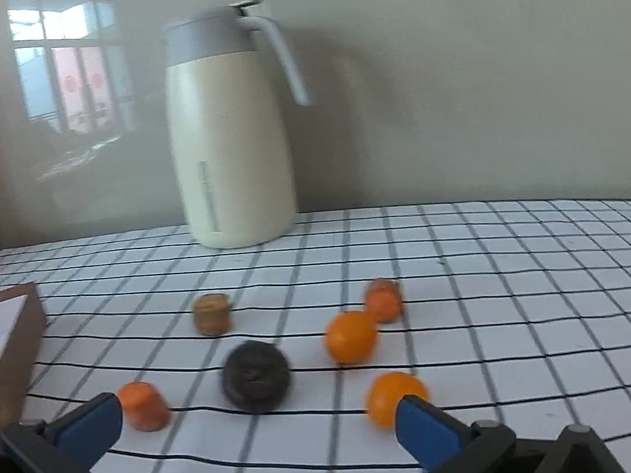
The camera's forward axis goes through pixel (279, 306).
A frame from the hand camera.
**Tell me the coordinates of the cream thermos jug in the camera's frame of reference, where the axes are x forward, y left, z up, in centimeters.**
(41.7, 3.6, 16.9)

